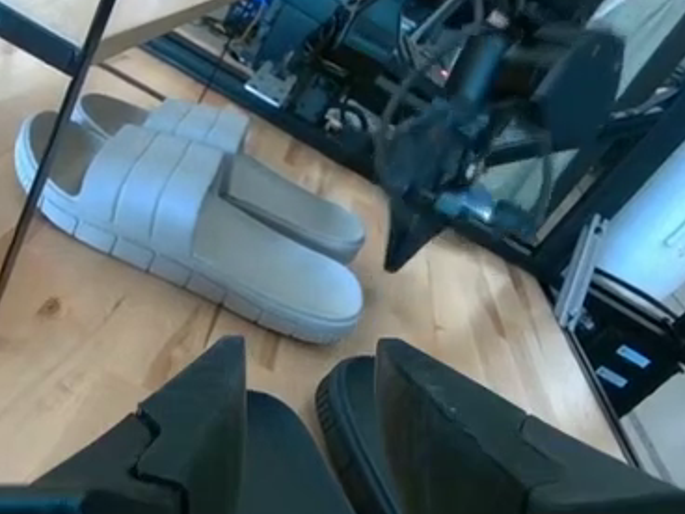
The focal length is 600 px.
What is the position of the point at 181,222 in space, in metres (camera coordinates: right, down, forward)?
(-0.100, -0.021, 0.364)

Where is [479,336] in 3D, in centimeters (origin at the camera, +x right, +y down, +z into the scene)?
(11.9, 7.0, 55.8)

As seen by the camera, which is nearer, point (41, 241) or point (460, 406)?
point (460, 406)

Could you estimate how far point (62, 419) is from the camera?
263mm

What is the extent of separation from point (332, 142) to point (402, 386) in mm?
681

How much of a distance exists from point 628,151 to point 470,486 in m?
0.787

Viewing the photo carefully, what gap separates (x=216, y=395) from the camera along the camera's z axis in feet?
0.259

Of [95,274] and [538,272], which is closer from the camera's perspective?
[95,274]

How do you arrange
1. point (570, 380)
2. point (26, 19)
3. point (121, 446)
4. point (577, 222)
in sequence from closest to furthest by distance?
point (121, 446) < point (26, 19) < point (570, 380) < point (577, 222)

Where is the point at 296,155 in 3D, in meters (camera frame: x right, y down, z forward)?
(-0.056, -0.120, 0.716)

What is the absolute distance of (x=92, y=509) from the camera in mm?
33

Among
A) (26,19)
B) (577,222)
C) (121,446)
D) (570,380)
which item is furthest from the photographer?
(577,222)

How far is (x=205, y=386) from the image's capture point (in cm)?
8.1

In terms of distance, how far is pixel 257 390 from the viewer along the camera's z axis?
35.4 centimetres

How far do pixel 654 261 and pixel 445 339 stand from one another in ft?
1.580

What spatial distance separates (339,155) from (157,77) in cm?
24.0

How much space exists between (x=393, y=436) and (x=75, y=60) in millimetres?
184

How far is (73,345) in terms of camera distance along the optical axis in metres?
0.301

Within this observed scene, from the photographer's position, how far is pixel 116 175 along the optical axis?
359 millimetres

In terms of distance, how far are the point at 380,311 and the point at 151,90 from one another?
360 mm

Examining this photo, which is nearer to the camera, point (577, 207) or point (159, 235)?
point (159, 235)

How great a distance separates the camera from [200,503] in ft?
0.205

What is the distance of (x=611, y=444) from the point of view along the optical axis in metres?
0.535
